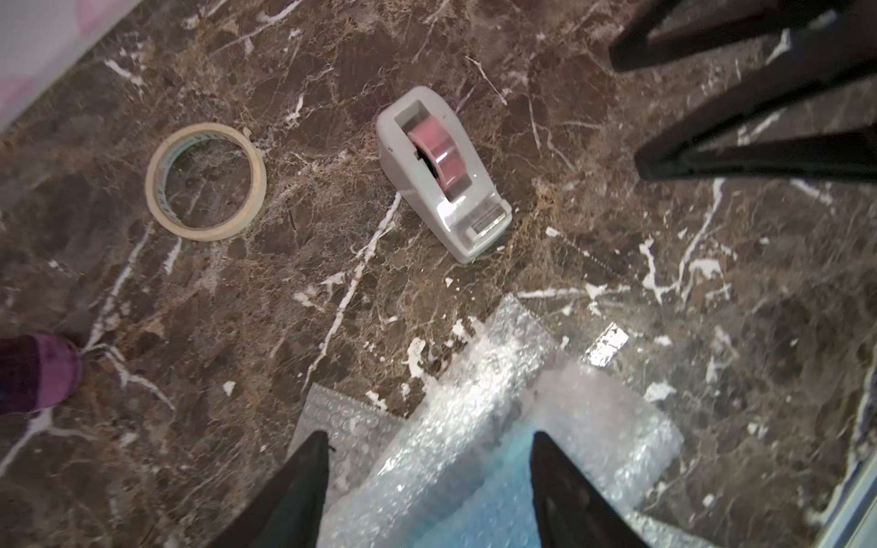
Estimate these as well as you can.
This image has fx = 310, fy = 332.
Would you need to slide right to line up with the wrapped bottle located at (473,498)?
[A] Yes
[B] No
A
As seen by the hand camera, should the hand move up or down to line up on the wrapped bottle located at (473,498)?
[A] up
[B] down
B
How far is the wrapped bottle located at (473,498) in front of your fingers, counting only the direction they point?
[A] 0.04 metres
[B] 0.07 metres
[C] 0.05 metres
B
the grey tape dispenser located at (446,181) relative to the jaws, all three axes please
[A] 0.01 metres right / 0.05 metres up / 0.15 metres forward
[B] 0.01 metres right / 0.05 metres down / 0.15 metres forward
A
